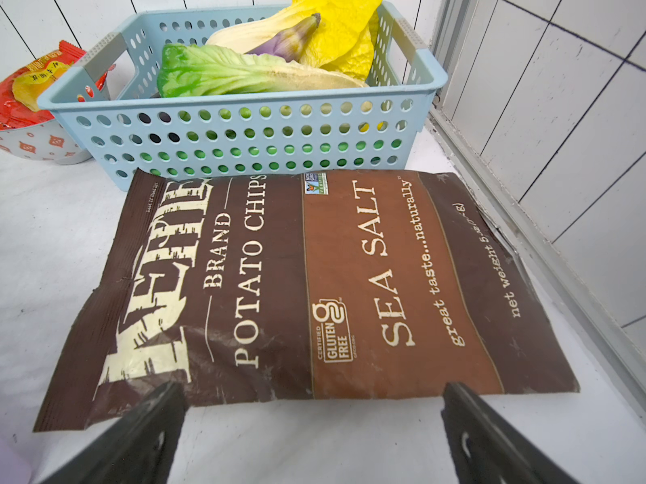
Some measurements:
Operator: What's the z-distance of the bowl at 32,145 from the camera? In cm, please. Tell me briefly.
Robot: Approximately 22.5 cm.
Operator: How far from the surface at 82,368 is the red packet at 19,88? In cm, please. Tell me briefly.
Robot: About 26.9 cm apart.
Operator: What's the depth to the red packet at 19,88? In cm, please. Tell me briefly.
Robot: It's about 24.5 cm away.
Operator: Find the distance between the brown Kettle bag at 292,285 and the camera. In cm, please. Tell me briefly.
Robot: Roughly 16.2 cm from the viewpoint.
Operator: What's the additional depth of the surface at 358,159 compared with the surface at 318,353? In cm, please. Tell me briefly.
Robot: My estimate is 9.9 cm.
